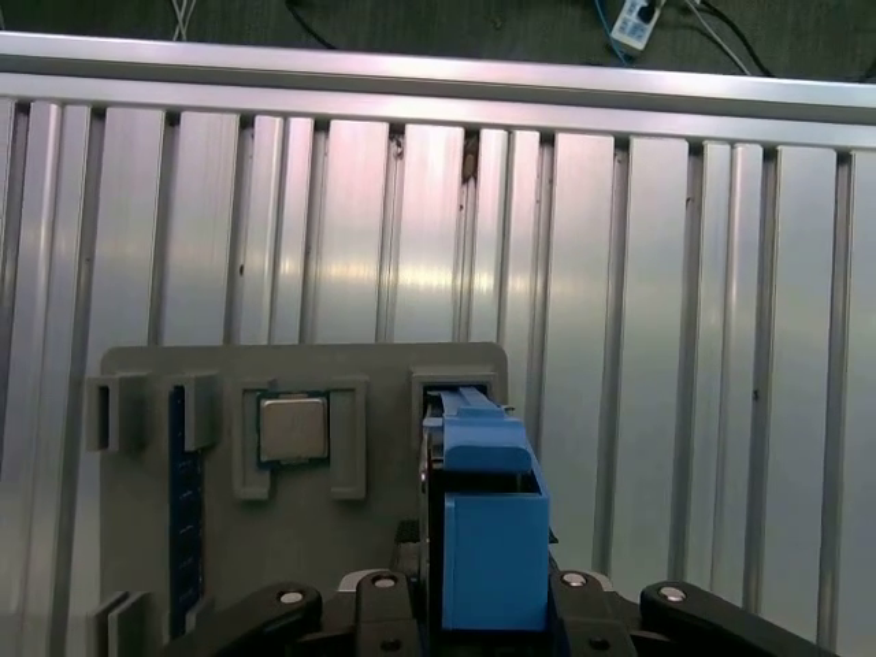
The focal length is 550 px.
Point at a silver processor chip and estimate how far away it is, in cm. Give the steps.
Position in the image: (294, 429)
Opposite edges: (259, 429), (327, 429)
Apparent span = 327 - 259 = 68 px
Physical span ≈ 3.3 cm
Depth = focal length · physical span / apparent span = 550 · 3.3 / 68 = 26.7 cm
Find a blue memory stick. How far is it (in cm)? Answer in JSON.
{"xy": [179, 467], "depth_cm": 25.3}
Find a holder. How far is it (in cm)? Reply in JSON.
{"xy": [371, 362], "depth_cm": 27.5}
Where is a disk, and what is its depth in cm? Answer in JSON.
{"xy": [486, 508], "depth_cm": 11.3}
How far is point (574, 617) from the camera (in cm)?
9.8
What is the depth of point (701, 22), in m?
1.152
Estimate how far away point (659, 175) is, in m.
0.288
